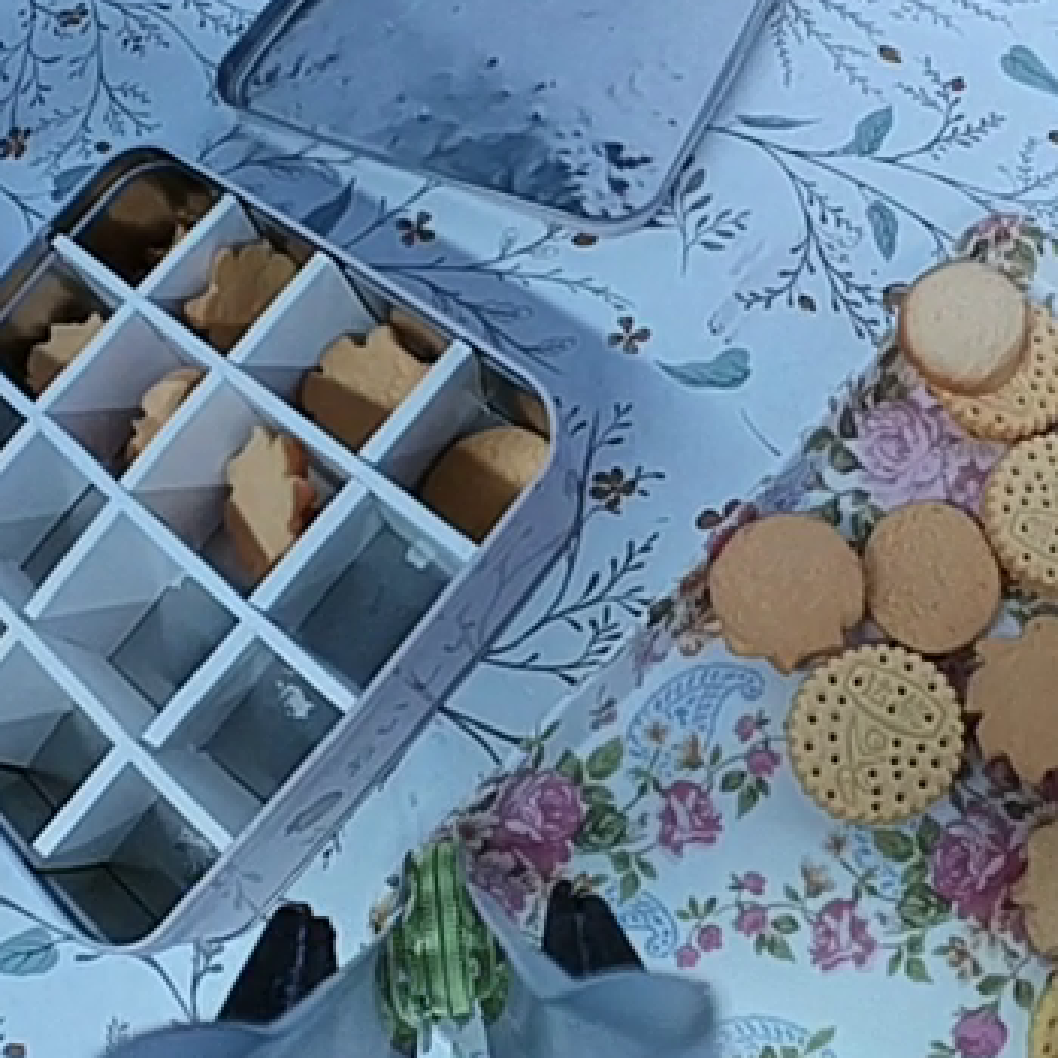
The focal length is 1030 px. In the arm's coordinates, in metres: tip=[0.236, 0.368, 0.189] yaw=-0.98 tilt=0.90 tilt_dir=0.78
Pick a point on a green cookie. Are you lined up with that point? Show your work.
Green cookie: at (442, 974)
Where the gripper would land if it went straight down: (592, 881)
Gap right in the image ≈ 0.004 m
Gap up in the image ≈ -0.003 m
Image right, in the arm's axes = (cos(yaw), sin(yaw)) = (cos(-0.98), sin(-0.98)) = (0.557, -0.830)
Image up, in the arm's axes = (-sin(yaw), cos(yaw)) = (0.830, 0.557)
Move = gap right × image right + gap up × image up = 0.004 × (0.557, -0.830) + (-0.003) × (0.830, 0.557) = (0.000, -0.005) m
Target = tip + move = (0.236, 0.368) + (0.000, -0.005) = (0.236, 0.363) m
Distance to move = √(0.000² + (-0.005)²) = 0.005 m
Lined up (within 0.02 m)? 0.005 < 0.02, so yes
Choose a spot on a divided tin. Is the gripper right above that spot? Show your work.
Divided tin: at (454, 597)
Where the gripper would land if it went straight down: (592, 881)
Gap right in the image ≈ -0.024 m
Gap up in the image ≈ 0.068 m
Image right, in the arm's axes = (cos(yaw), sin(yaw)) = (cos(-0.98), sin(-0.98)) = (0.557, -0.830)
Image up, in the arm's axes = (-sin(yaw), cos(yaw)) = (0.830, 0.557)
Move = gap right × image right + gap up × image up = -0.024 × (0.557, -0.830) + 0.068 × (0.830, 0.557) = (0.043, 0.058) m
Target = tip + move = (0.236, 0.368) + (0.043, 0.058) = (0.279, 0.426) m
Distance to move = √(0.043² + 0.058²) = 0.072 m
Lined up (within 0.02 m)? 0.072 ≥ 0.02, so no
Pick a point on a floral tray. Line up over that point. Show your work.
Floral tray: at (726, 853)
Where the gripper would land if it went straight down: (592, 881)
Gap right in the image ≈ 0.036 m
Gap up in the image ≈ 0.004 m
Image right, in the arm's axes = (cos(yaw), sin(yaw)) = (cos(-0.98), sin(-0.98)) = (0.557, -0.830)
Image up, in the arm's axes = (-sin(yaw), cos(yaw)) = (0.830, 0.557)
Move = gap right × image right + gap up × image up = 0.036 × (0.557, -0.830) + 0.004 × (0.830, 0.557) = (0.023, -0.028) m
Target = tip + move = (0.236, 0.368) + (0.023, -0.028) = (0.259, 0.340) m
Distance to move = √(0.023² + (-0.028)²) = 0.036 m
Lined up before the move (within 0.02 m)? 0.036 ≥ 0.02, so no
